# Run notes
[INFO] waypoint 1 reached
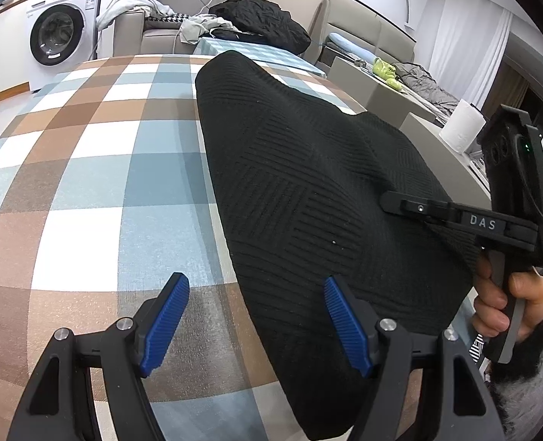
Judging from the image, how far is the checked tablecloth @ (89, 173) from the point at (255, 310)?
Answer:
7.7 inches
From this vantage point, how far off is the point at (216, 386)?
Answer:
4.4 inches
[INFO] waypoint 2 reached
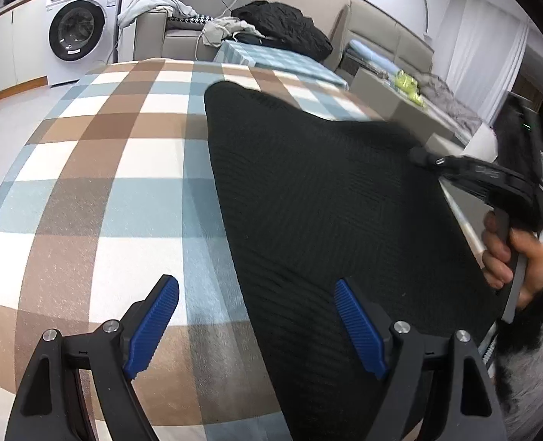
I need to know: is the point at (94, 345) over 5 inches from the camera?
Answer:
no
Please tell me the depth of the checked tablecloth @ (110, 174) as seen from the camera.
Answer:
8.0 inches
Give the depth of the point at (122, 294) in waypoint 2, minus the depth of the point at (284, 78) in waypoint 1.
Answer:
-15.6 inches
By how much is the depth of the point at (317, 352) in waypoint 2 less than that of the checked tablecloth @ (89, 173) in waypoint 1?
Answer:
1.6 inches
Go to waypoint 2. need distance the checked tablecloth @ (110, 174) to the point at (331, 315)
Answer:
9.6 inches
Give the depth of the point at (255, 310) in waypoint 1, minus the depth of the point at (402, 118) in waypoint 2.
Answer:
-27.6 inches
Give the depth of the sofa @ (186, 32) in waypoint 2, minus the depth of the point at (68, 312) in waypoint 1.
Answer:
46.9 inches
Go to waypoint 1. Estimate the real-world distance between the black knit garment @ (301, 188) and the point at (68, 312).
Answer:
7.3 inches
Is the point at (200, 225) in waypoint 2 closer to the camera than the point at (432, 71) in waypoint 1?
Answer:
yes
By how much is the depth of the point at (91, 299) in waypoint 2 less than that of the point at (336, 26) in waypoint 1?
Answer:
83.3 inches
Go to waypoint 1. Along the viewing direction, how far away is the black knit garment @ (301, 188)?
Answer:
6.8 inches
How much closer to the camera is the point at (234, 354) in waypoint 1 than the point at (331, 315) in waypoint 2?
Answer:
0.9 inches
